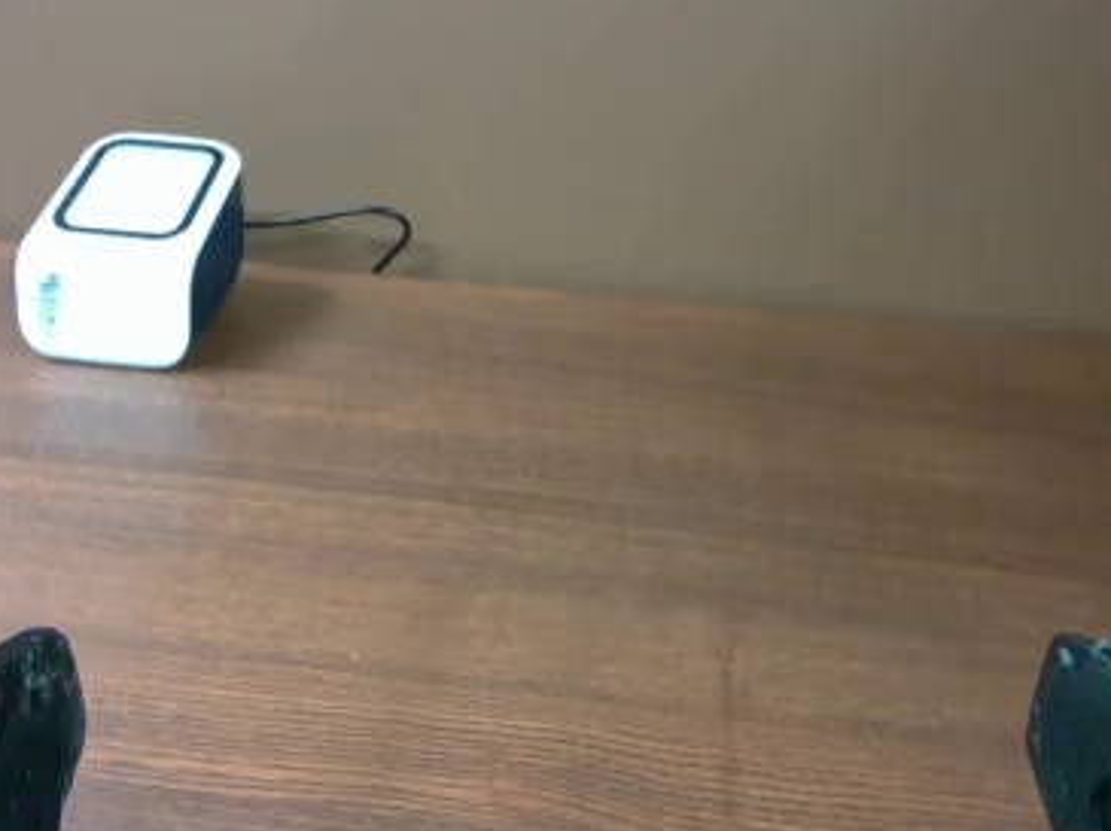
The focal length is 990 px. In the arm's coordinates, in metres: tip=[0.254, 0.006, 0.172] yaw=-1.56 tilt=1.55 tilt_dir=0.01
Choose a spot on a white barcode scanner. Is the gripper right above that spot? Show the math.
White barcode scanner: at (129, 254)
Going straight down, the gripper lands: below the image
Error right in the image ~ -0.205 m
Error up in the image ~ 0.379 m
Image right, in the arm's axes = (cos(yaw), sin(yaw)) = (cos(-1.56), sin(-1.56)) = (0.011, -1.000)
Image up, in the arm's axes = (-sin(yaw), cos(yaw)) = (1.000, 0.011)
Move = error right * image right + error up * image up = -0.205 * (0.011, -1.000) + 0.379 * (1.000, 0.011) = (0.377, 0.209) m
Target = tip + move = (0.254, 0.006) + (0.377, 0.209) = (0.631, 0.215) m
Distance to move = sqrt(0.377**2 + 0.209**2) = 0.431 m
Lined up (within 0.02 m)? 0.431 >= 0.02, so no
